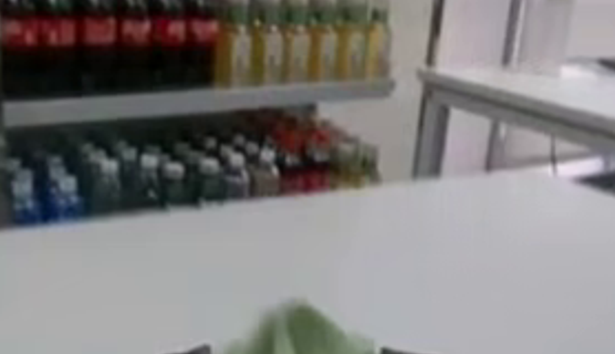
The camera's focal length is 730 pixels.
Which lies at a shorter distance from the camera: the spot at pixel (270, 169) or the spot at pixel (204, 308)?
Answer: Should be the spot at pixel (204, 308).
Which lies at a shorter distance from the camera: the spot at pixel (465, 40) or the spot at pixel (268, 169)?
Answer: Should be the spot at pixel (268, 169).
Give an estimate of the distance between the spot at pixel (270, 169) and the spot at pixel (518, 102). (Unit: feet)
Answer: roughly 1.7 feet
